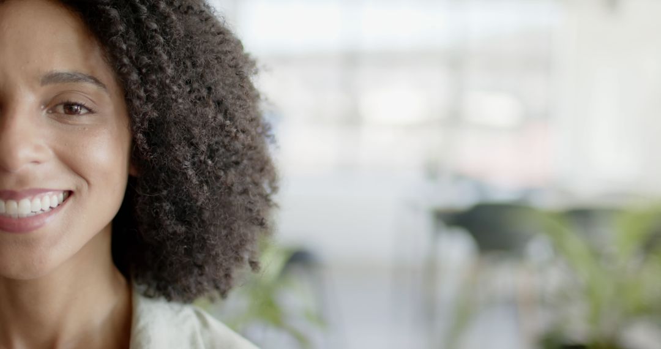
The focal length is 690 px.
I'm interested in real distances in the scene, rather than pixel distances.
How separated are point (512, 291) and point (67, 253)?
4.51 metres

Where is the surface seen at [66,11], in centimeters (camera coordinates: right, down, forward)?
(-40, -24, 103)

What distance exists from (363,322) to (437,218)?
869 millimetres

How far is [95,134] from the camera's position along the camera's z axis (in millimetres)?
1044

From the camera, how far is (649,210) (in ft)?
10.5

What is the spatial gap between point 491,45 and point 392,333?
2764mm

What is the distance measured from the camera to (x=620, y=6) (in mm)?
5527

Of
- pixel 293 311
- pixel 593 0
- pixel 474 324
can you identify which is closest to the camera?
pixel 293 311

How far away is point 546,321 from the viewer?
4195mm

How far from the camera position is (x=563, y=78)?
5723 mm

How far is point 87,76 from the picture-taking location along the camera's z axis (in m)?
1.03

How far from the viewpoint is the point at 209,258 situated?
1237 mm

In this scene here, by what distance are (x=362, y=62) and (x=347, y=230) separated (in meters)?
1.48

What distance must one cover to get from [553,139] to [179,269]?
200 inches

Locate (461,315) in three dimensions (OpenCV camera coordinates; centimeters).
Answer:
(82, 88, 429)

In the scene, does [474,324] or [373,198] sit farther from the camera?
[373,198]

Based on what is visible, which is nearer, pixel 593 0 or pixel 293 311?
pixel 293 311

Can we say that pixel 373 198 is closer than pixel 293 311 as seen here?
No

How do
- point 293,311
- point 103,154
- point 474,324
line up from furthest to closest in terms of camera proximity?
point 474,324
point 293,311
point 103,154

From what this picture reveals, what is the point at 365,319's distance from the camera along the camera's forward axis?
4.54 meters

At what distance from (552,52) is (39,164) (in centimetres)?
542

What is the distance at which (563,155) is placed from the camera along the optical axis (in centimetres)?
577

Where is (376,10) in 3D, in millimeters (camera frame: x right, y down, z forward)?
(389, -1404, 5875)
